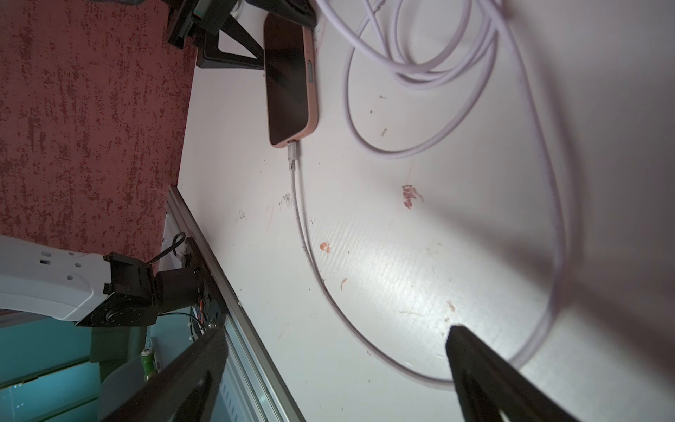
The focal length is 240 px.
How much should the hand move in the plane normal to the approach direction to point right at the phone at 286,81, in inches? 2.0 in left and 3.4 in up
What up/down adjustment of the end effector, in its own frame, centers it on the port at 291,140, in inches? 1.4 in up
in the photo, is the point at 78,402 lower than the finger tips yes
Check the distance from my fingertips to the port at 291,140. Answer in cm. 19.6 cm
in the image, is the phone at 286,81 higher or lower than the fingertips higher
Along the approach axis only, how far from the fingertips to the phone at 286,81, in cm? 21.6 cm
